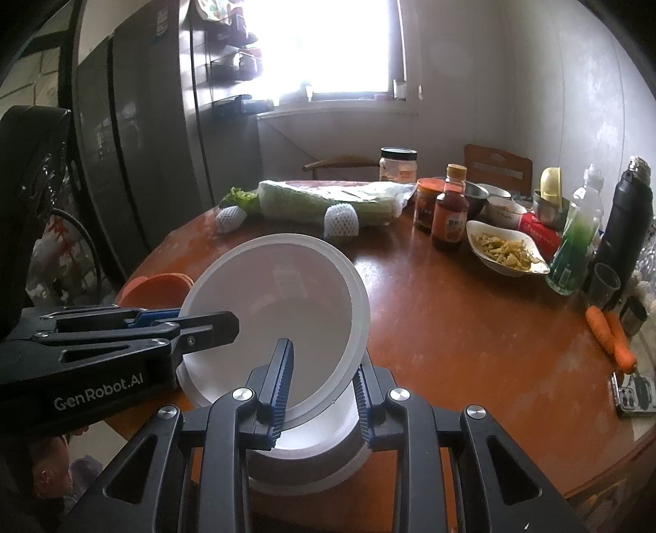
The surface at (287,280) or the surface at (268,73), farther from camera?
the surface at (268,73)
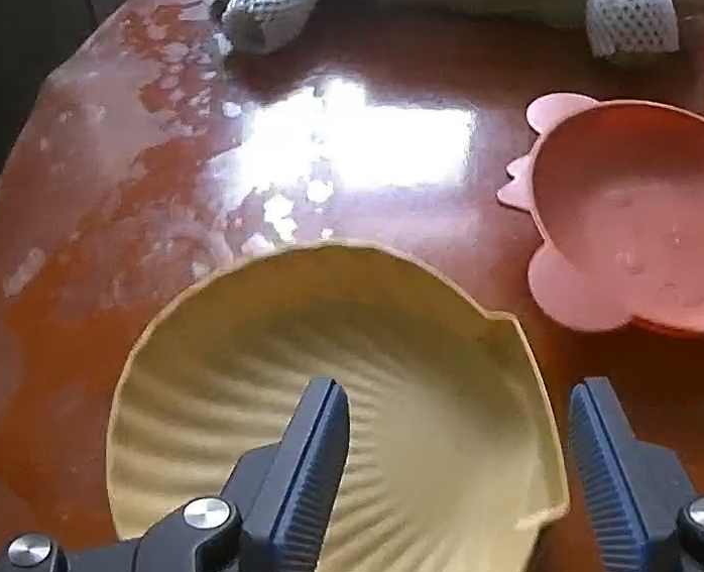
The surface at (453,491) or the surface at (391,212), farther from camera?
the surface at (391,212)
